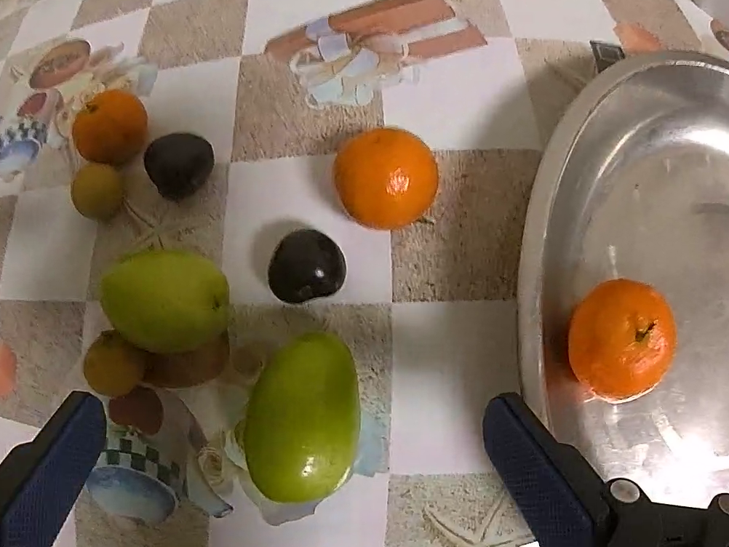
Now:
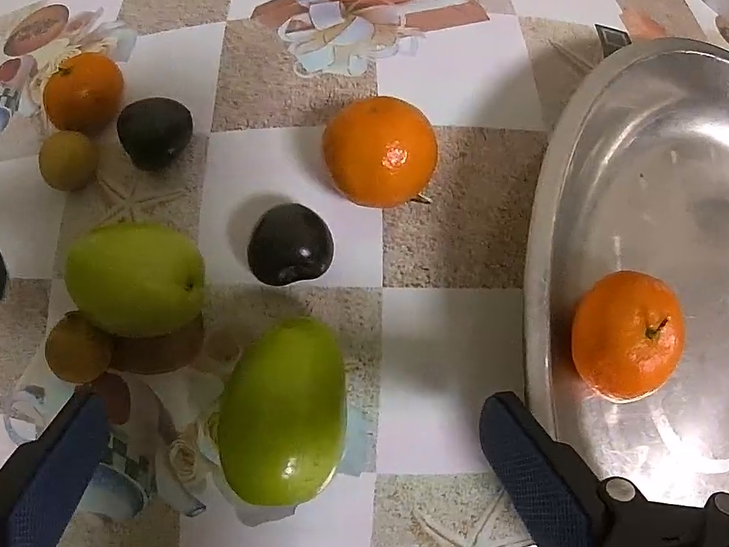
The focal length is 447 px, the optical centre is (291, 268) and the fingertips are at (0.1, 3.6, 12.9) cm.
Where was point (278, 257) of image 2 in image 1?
[295, 277]
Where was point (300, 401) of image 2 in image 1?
[316, 407]
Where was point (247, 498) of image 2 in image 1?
[268, 496]
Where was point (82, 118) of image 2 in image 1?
[109, 151]
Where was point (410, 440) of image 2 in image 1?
[420, 442]
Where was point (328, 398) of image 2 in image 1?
[342, 404]
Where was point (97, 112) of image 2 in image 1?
[124, 146]
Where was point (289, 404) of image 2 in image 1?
[306, 409]
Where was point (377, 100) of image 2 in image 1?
[381, 130]
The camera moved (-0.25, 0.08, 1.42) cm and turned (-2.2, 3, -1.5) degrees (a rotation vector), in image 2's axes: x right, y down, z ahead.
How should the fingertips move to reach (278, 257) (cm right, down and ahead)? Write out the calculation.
Match in image 1: (295, 277)
Lens distortion: small
With the camera's turn undone = (295, 277) rotated by (2.2, -3, 1.5) degrees = (272, 260)
Shift in x = 272 - 278 = -6 px, too small to triangulate
Depth ≈ 13.5 cm
Right of the camera = (x - centre x) × depth / focal length = (278 - 291) × 13.5 / 447 = -0.4 cm
Down from the camera = (y - centre y) × depth / focal length = (257 - 268) × 13.5 / 447 = -0.3 cm
Offset = (right, down, depth) - fingertips = (-0.4, -0.3, 13.5) - (0.1, 3.6, 12.9) = (-0.5, -3.9, 0.6) cm
If I closed now, would that point be between the fingertips? no
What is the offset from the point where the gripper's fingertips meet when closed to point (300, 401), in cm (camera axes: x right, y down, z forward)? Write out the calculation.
Match in image 1: (316, 407)
Lens distortion: small
With the camera's turn undone = (316, 407) rotated by (2.2, -3, 1.5) degrees = (289, 389)
Shift in y = 389 - 401 = -12 px
Pixels from centre = 389 - 268 = 121 px
Depth = (focal length × move down - pixels from centre × move ahead) / shift = (447 × 0.08 - 121 × 1.42) / (-12) = (35.76 - 171.82) / (-12) = -136.06 / (-12) = 11.3 cm
Right of the camera = (x - centre x) × depth / focal length = (300 - 291) × 11.3 / 447 = 0.2 cm
Down from the camera = (y - centre y) × depth / focal length = (401 - 268) × 11.3 / 447 = 3.4 cm
Offset = (right, down, depth) - fingertips = (0.2, 3.4, 11.3) - (0.1, 3.6, 12.9) = (0.1, -0.2, -1.6) cm
If I closed now, would that point be between the fingertips? yes
